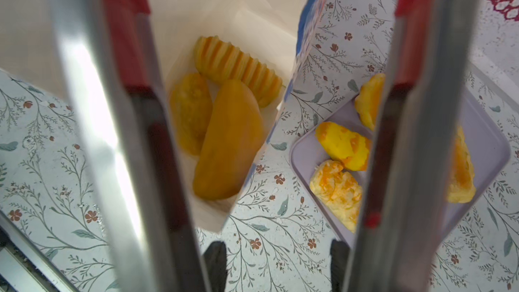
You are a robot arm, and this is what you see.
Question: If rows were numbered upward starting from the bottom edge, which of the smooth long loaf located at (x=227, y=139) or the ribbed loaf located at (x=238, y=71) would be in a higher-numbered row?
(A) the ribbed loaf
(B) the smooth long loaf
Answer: A

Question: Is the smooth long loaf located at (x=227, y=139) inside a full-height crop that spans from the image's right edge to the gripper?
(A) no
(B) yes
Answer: A

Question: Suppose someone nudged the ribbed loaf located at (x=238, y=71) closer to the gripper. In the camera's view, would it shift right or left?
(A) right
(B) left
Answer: A

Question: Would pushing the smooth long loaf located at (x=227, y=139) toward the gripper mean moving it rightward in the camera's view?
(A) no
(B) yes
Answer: B

